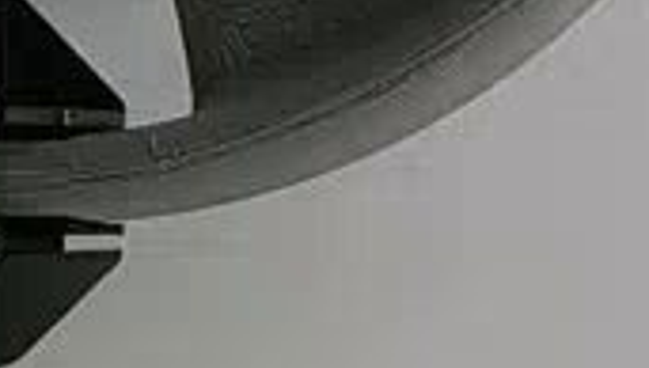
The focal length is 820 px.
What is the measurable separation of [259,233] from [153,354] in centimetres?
7.4

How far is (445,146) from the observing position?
1.249 ft

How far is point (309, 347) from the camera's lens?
385mm

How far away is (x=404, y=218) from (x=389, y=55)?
0.259 metres

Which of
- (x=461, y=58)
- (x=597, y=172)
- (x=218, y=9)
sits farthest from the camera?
(x=597, y=172)

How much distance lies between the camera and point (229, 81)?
15.5 cm

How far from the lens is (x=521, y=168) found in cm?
37.5

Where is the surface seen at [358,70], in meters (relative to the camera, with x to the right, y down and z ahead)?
(0.006, -0.018, 0.128)

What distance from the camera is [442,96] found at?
12.9 centimetres

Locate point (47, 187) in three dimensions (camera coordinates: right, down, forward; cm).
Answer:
(-4.2, 0.1, 13.6)

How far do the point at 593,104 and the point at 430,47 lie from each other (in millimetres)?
272

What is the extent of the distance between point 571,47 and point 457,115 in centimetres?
6.3

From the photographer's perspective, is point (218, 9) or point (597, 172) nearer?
point (218, 9)

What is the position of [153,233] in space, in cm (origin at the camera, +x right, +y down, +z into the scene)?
(-7.7, 2.3, 39.7)

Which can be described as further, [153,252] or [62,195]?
[153,252]

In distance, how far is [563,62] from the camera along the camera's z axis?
0.375m

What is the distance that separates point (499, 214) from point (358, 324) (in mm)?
83

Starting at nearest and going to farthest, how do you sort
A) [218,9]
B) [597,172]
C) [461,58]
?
1. [461,58]
2. [218,9]
3. [597,172]

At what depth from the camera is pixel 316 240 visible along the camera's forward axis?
387mm

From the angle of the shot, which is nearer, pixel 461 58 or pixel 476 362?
pixel 461 58

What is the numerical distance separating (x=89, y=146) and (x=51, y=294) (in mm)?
25

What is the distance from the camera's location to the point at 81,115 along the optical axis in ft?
0.482

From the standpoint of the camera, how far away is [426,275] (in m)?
0.379
